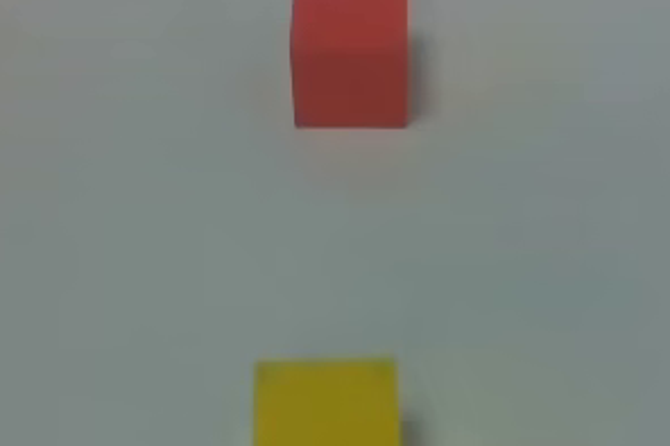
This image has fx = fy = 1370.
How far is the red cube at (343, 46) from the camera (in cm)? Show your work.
True size ~ 4.0 cm
Edges: (290, 46), (408, 46)
Size in pixels = 408 - 290 = 118 px
Depth = focal length * true size / size in pixels = 1370 * 4.0 / 118 = 46.4 cm
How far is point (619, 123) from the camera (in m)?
0.500
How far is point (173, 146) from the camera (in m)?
0.495
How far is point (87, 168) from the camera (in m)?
0.488
